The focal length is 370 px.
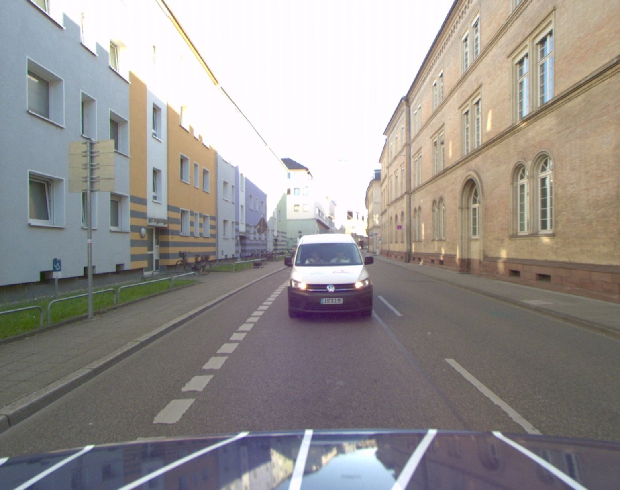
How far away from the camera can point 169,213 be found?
1685cm

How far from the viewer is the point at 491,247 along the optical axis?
626 inches

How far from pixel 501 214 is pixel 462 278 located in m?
3.65

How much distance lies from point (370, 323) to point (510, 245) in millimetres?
9407

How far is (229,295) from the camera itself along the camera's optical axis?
11.7 meters

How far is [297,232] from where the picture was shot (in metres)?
66.5

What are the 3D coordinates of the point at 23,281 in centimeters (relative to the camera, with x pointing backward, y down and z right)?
(-878, 88, -690)

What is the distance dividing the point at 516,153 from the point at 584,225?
4.62 meters

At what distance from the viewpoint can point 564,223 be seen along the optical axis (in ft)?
35.7

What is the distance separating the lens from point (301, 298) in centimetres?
726

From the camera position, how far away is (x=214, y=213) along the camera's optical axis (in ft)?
77.2

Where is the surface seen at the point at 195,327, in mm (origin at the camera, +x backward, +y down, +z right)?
(-7594, 1721, -2375)

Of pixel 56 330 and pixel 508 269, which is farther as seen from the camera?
pixel 508 269

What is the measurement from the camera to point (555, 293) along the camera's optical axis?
11.1 m

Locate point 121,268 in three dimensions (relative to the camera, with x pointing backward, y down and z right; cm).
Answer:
(-1315, 87, -678)

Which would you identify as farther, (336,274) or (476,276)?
(476,276)

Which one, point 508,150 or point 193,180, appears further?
point 193,180

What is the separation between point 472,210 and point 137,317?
16.9 m

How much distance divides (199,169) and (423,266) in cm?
1629

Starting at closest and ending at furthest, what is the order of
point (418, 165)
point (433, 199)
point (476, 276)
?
point (476, 276), point (433, 199), point (418, 165)

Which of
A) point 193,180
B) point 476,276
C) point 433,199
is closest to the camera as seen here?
point 476,276

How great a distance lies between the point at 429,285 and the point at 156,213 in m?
11.9

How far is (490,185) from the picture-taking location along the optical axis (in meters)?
16.0
